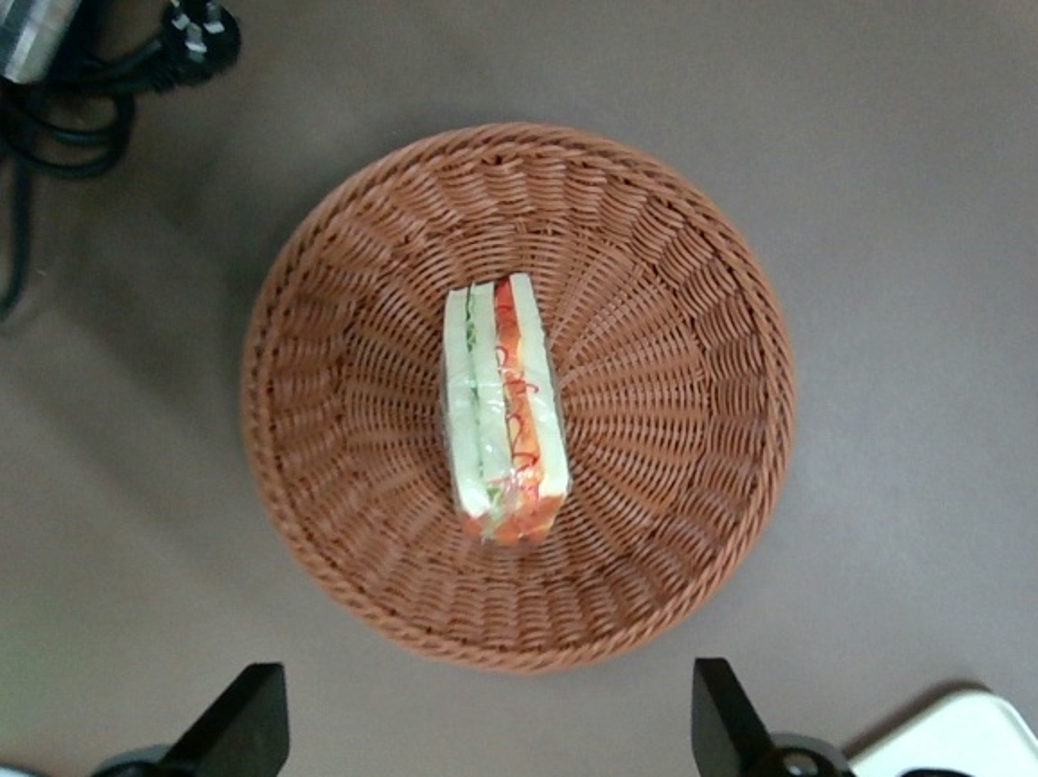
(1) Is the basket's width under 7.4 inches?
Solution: no
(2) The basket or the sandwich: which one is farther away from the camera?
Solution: the basket
